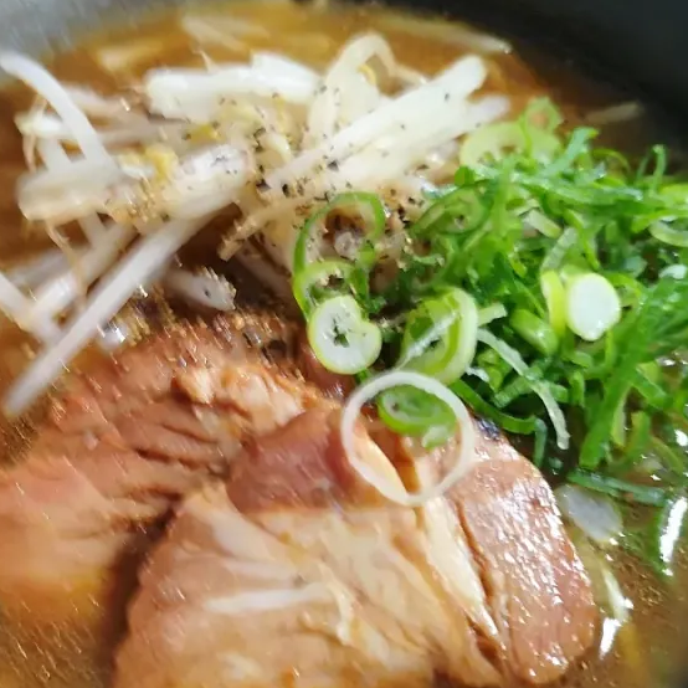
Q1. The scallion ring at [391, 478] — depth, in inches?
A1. 12.2

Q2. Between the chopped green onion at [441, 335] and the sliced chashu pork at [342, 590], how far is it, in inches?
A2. 1.9

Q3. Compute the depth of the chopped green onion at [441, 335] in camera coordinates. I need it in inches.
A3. 12.7

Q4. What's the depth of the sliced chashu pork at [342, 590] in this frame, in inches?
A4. 12.0

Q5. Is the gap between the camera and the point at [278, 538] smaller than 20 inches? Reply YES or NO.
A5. YES

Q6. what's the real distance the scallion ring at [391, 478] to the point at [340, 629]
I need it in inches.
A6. 1.0

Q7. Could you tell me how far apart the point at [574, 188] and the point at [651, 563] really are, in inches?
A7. 2.7

